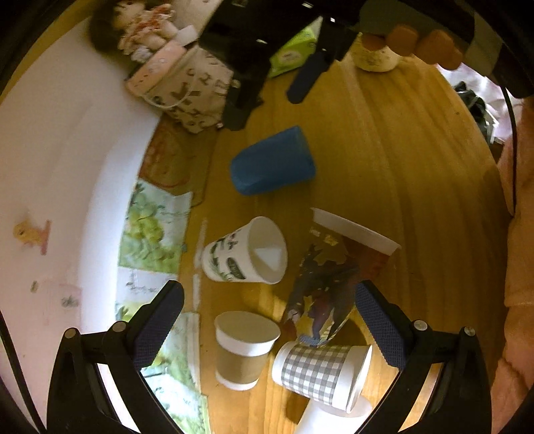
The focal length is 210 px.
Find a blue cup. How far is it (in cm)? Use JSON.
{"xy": [273, 165], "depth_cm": 22.8}
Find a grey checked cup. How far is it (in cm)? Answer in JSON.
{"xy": [319, 376], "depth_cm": 13.3}
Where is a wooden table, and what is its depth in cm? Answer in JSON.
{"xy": [416, 160], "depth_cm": 19.1}
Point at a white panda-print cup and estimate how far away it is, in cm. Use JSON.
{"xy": [246, 252], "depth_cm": 19.3}
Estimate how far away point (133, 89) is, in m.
0.262
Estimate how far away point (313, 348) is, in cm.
16.3
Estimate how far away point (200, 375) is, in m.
0.253
